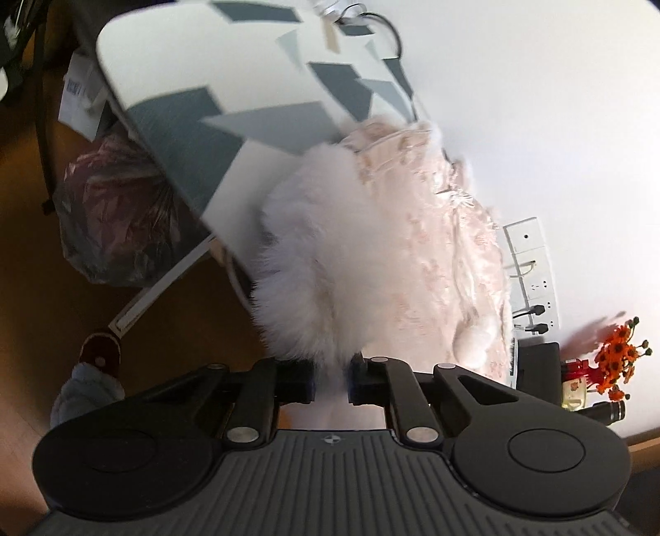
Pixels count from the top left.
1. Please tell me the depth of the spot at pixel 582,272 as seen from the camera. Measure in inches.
26.1 in
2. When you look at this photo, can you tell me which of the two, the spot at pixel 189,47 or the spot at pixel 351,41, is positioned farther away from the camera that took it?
the spot at pixel 351,41
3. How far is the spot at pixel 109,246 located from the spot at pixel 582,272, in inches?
45.4 in
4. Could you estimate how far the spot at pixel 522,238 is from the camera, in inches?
27.0 in
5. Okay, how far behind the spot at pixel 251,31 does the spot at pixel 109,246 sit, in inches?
10.8 in
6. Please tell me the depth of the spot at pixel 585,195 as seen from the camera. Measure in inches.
22.1 in
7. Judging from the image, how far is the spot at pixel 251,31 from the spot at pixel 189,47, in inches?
3.2 in
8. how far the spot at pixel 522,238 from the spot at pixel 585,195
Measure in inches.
8.6 in
